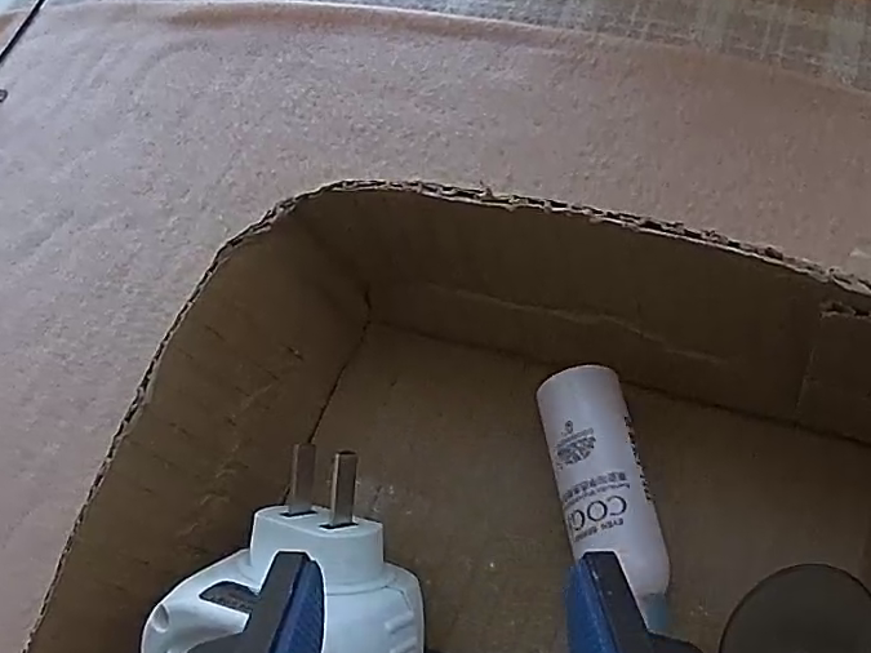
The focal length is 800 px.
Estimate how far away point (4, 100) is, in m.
0.365
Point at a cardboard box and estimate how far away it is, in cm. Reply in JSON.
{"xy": [808, 418], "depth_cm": 17.4}
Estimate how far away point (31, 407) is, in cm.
26.2
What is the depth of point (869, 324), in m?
0.131
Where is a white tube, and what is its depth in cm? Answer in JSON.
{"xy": [600, 476], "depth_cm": 16.8}
